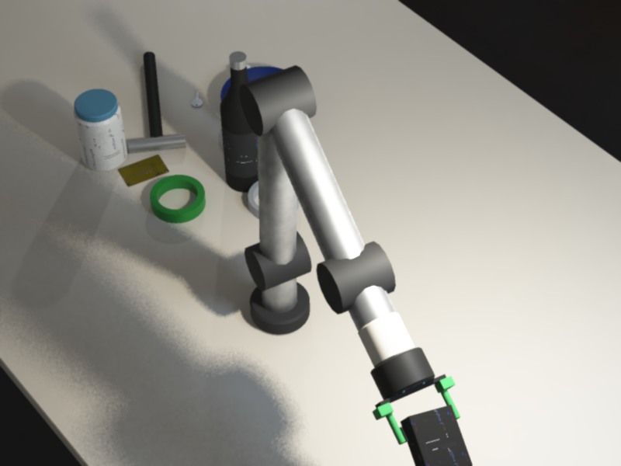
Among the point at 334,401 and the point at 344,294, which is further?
the point at 334,401

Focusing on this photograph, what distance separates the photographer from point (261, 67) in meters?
2.69

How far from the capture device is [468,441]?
214.6cm

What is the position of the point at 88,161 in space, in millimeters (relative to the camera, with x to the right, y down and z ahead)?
(-424, -135, 2547)

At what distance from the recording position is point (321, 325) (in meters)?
2.31

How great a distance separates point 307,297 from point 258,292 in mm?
84

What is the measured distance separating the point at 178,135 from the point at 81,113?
210 millimetres

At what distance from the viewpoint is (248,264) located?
7.341 ft

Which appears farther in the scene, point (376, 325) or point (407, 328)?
point (407, 328)

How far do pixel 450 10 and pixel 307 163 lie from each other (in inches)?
91.70

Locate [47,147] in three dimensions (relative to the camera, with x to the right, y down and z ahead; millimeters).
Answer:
(-512, -167, 2605)

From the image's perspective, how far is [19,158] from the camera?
2.59 metres

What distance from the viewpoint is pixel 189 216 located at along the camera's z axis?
246.2 cm

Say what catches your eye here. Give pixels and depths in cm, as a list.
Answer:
- hammer (154, 116): 262.4 cm
- bottle (237, 131): 240.1 cm

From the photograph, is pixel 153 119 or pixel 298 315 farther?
pixel 153 119

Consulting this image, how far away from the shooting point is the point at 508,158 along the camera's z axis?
2.57 m

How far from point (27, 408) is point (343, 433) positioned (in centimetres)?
121.6

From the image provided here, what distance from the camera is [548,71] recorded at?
3909mm
